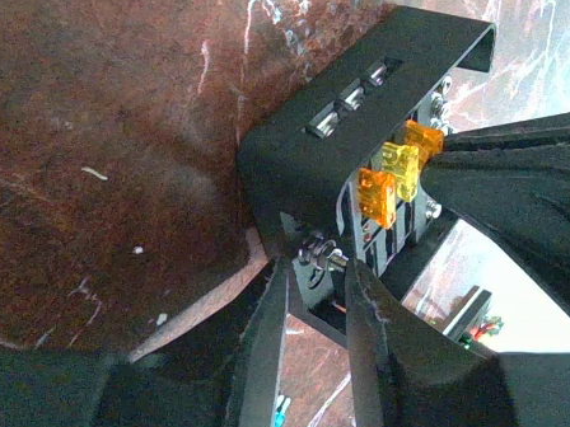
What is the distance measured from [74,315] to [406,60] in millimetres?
106

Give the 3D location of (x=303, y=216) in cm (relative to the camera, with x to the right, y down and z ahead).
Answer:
(0.5, 0.1, 12.3)

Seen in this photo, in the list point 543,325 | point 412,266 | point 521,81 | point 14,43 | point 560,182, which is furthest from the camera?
point 543,325

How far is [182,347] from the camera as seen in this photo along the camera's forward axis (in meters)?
0.083

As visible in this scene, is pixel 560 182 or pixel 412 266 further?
pixel 412 266

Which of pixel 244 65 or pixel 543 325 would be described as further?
pixel 543 325

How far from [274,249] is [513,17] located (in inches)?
7.98

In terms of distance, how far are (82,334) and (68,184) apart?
0.120 feet

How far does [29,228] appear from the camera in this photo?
0.092 m

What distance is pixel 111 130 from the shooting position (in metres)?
0.097

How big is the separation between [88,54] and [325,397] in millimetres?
214

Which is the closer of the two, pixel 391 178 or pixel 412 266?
pixel 391 178

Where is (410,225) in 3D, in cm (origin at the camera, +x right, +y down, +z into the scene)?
(4.6, 0.4, 18.0)

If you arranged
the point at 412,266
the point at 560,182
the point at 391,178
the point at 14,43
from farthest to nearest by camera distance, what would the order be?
1. the point at 412,266
2. the point at 391,178
3. the point at 560,182
4. the point at 14,43

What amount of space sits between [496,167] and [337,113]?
0.141 ft

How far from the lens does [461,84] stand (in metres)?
0.235

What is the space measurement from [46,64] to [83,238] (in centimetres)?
3.5

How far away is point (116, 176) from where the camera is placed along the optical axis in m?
0.102

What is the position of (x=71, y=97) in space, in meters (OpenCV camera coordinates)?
(-0.037, -0.020, 0.088)

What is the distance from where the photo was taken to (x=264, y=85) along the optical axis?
0.125 m

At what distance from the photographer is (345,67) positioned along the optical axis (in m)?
0.140

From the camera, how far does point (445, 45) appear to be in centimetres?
14.0

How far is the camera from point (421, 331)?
0.089 m
